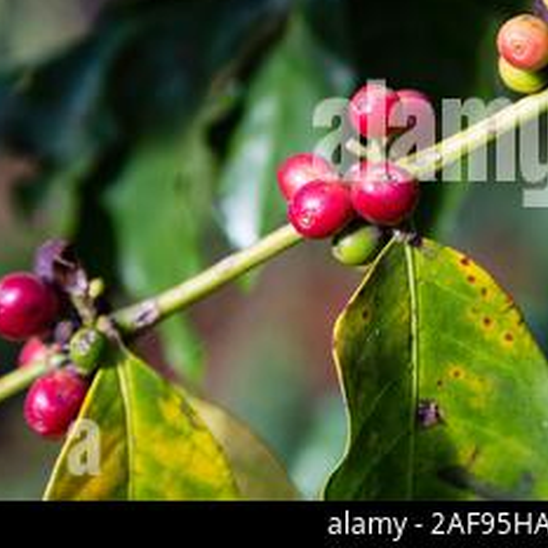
Question: Quick one: depth of the glossy green leaf at pixel (448, 389)?
Answer: Approx. 42.8 centimetres.

Question: What distance separates the point at (48, 372) from the camera?
Answer: Approx. 43.6 centimetres.

Question: Which is further into the scene, the point at (429, 412) or the point at (283, 139)?
Answer: The point at (283, 139).

Question: Q: distance between the point at (429, 412) and the glossy green leaf at pixel (448, 389)?
Answer: Approx. 0.6 centimetres.

Question: what depth is the point at (266, 76) at
Answer: Approx. 55.5 centimetres.

Question: Distance from the point at (48, 372) to the point at (283, 139)?
Answer: Approx. 12.8 centimetres.

